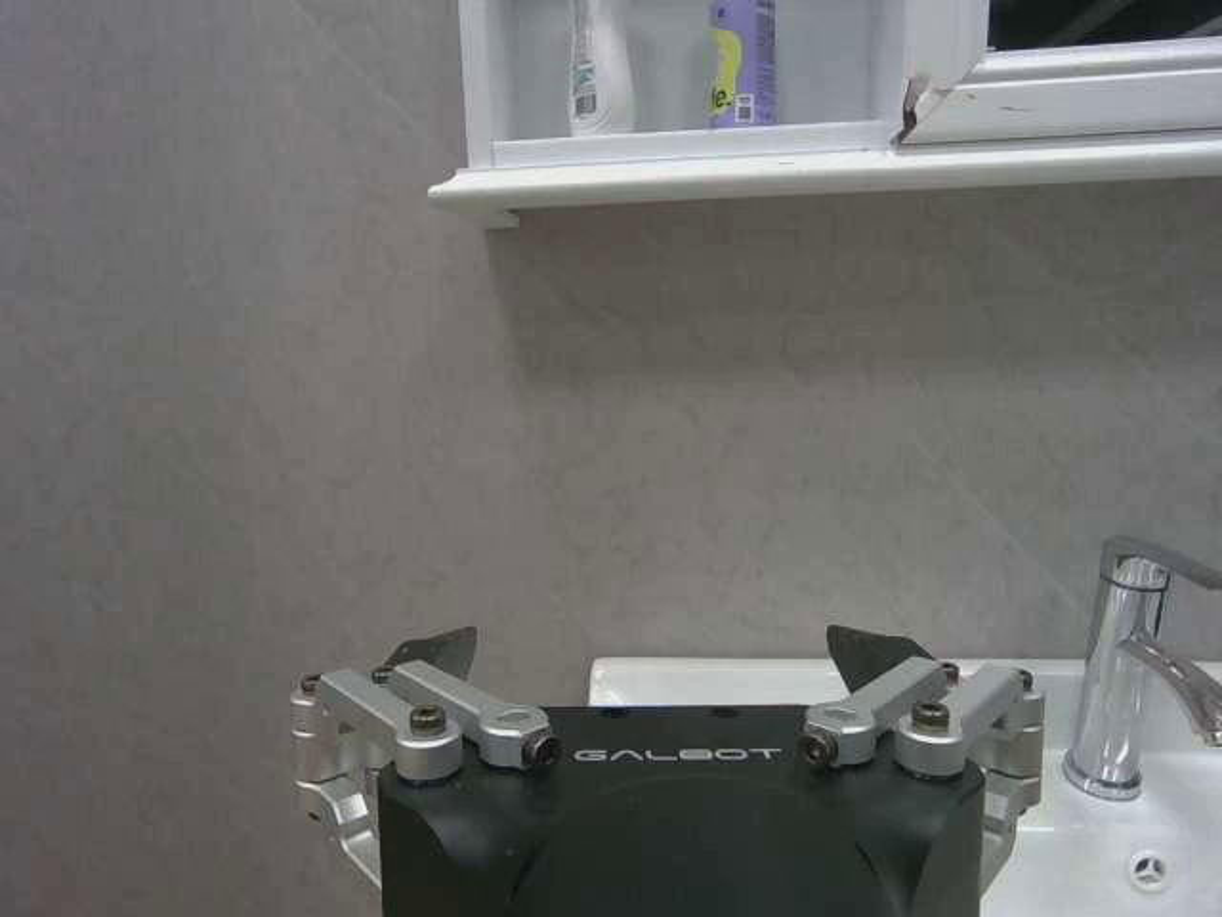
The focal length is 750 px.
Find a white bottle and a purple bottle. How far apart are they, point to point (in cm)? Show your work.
White bottle: pixel (600, 96), depth ≈ 49.3 cm
Purple bottle: pixel (749, 29), depth ≈ 49.6 cm
Difference in the image plane ≈ 11.0 cm
Depth difference = 49.6 − 49.3 = 0.3 cm
Distance = √(difference in the image plane² + depth difference²) = √(11.0² + 0.3²) = 11.0 cm
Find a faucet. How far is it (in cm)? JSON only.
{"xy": [1100, 765], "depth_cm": 55.3}
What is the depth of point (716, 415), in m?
0.61
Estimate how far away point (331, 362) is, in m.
0.64
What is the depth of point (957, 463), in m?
0.60
